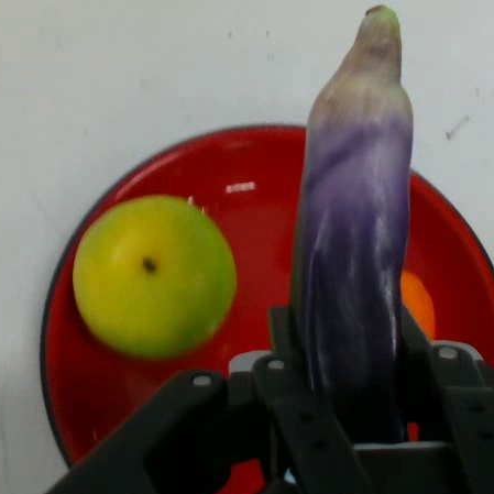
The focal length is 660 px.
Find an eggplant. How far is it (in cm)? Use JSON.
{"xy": [352, 226], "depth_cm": 15.3}
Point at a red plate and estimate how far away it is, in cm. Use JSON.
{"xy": [239, 173], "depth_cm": 37.6}
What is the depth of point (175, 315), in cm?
31.2
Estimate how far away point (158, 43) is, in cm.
41.6
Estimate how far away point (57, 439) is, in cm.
32.4
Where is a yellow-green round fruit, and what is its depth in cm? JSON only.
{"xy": [154, 275], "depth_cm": 31.1}
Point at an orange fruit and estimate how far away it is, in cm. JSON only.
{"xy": [418, 302], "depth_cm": 36.0}
